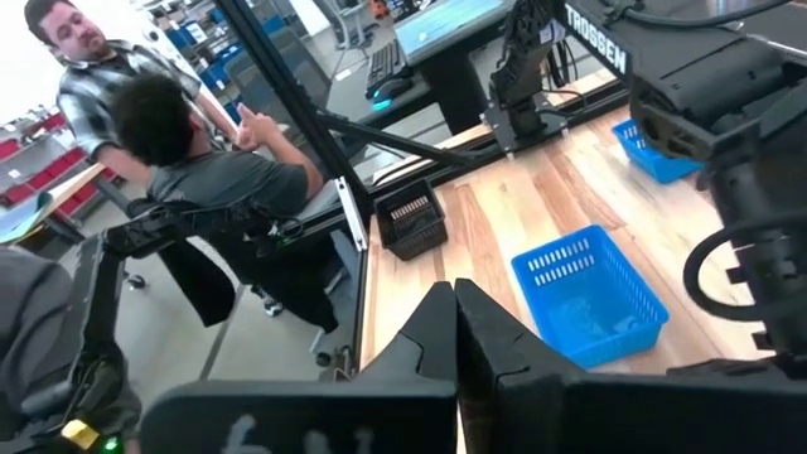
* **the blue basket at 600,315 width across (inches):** 4.6
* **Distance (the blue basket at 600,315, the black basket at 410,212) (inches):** 17.0
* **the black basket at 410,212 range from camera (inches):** 32.1
